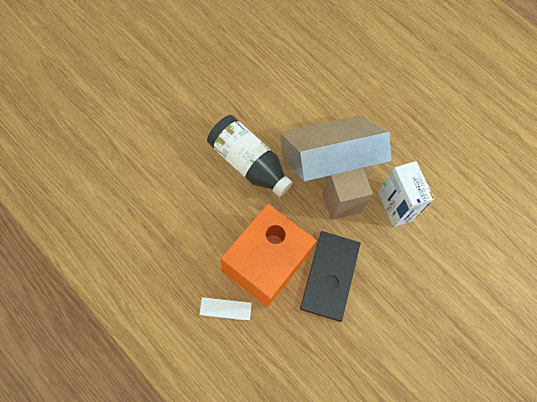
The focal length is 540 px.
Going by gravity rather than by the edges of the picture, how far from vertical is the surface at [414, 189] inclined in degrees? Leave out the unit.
90

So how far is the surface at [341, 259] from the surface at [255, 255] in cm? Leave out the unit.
13.9

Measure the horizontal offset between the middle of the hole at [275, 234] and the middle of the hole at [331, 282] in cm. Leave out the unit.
9.9

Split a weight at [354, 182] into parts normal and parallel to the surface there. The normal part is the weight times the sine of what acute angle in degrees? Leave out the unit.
90

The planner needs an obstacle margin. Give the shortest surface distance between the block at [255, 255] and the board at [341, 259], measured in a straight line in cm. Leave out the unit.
0.6

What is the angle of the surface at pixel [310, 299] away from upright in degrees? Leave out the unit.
90

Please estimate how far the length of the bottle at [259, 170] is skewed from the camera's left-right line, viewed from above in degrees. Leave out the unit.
44

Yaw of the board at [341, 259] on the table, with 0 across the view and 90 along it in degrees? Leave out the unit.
74

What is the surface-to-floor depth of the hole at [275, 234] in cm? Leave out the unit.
4.5

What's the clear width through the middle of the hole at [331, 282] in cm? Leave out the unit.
2.1

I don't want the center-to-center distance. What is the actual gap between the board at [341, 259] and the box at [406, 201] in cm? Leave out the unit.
6.0

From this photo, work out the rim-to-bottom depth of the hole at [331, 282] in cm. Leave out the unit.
0.4

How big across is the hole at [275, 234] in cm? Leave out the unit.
2.7

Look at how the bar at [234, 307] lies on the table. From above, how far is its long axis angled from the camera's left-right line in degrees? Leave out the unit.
5

